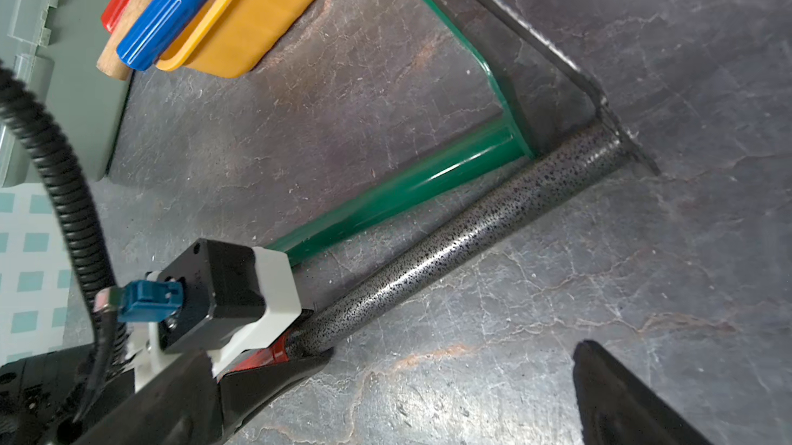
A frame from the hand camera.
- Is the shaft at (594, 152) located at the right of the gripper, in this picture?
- yes
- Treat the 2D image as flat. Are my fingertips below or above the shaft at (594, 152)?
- below
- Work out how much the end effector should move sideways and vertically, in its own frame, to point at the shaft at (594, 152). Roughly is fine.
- 8 cm to the right / 3 cm up
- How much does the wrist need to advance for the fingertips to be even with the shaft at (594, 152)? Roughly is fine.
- 8 cm
